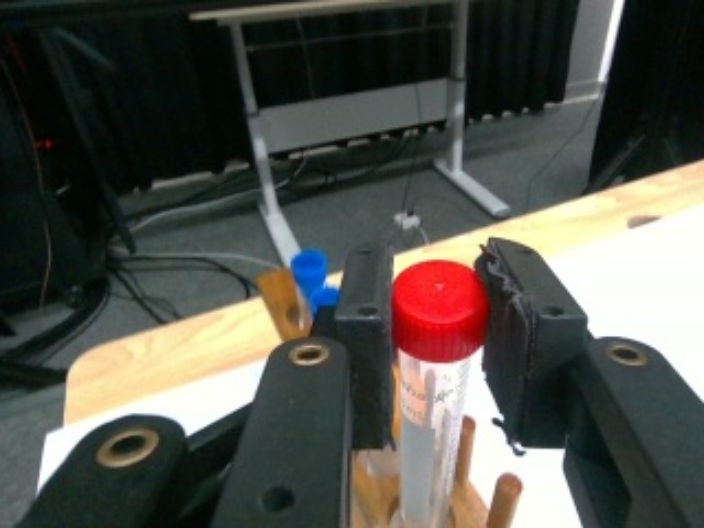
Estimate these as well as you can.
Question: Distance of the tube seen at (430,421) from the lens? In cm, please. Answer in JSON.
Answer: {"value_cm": 10.7}

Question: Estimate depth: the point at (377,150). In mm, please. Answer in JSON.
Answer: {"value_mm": 2194}

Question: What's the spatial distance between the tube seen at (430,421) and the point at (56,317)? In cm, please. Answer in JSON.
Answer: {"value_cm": 152.9}

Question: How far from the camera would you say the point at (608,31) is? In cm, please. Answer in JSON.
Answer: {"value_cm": 243.0}

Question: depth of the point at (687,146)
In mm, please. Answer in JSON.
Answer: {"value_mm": 1302}

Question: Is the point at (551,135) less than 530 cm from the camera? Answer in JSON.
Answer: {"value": true}

